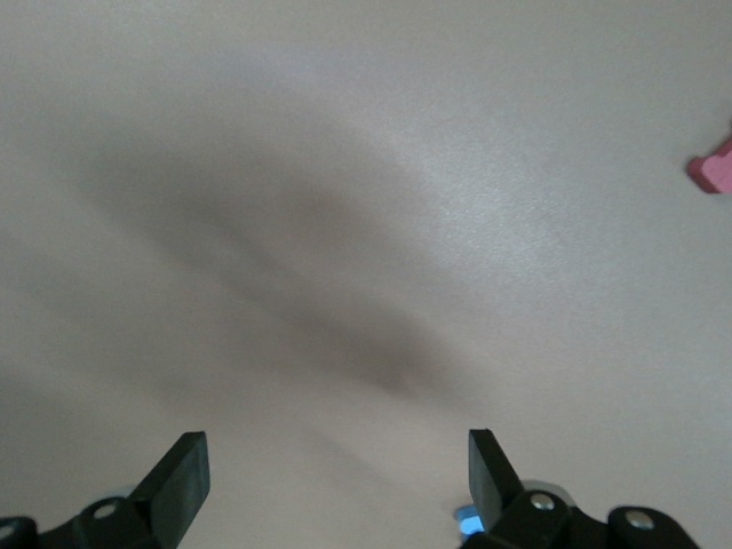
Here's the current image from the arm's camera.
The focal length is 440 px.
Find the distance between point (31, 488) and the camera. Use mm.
About 214 millimeters
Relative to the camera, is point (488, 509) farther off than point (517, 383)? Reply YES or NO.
NO
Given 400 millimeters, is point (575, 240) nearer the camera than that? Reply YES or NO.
YES
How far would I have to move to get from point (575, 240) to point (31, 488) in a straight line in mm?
About 280 millimeters
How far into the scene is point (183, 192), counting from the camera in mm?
About 186 millimeters
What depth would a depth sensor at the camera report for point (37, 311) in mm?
About 197 millimeters
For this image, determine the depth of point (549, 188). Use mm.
About 182 millimeters
